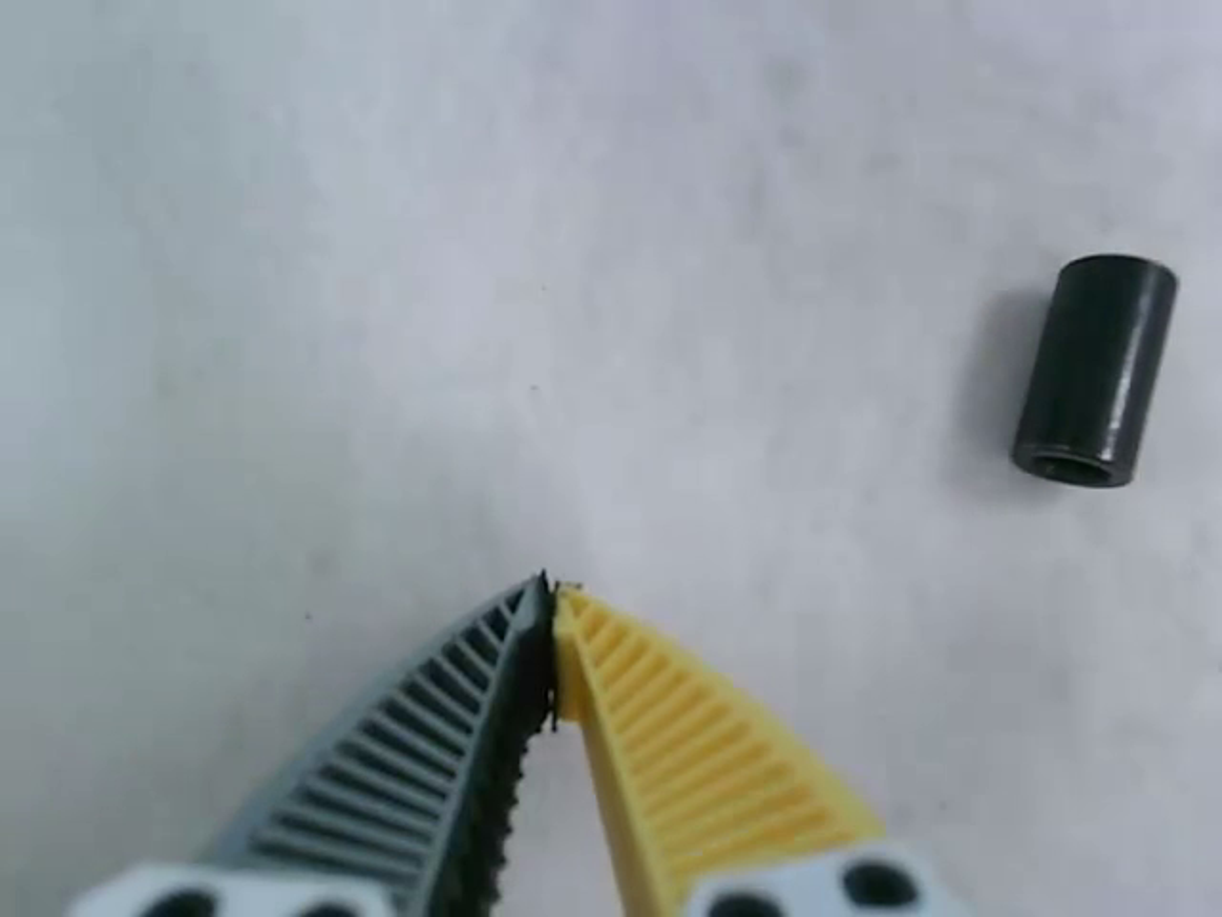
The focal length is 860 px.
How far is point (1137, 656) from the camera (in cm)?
14.3
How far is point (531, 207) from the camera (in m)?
0.159
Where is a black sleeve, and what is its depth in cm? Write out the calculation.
Pixel: (1093, 371)
Edges: (1067, 484), (1123, 254)
Size in the image = sqrt((1123 - 1067)^2 + (484 - 254)^2) = 237 px
Physical size: about 3.8 cm
Distance from the camera = focal length * physical size / size in the image = 860 * 3.8 / 237 = 13.8 cm
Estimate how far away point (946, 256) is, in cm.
15.4
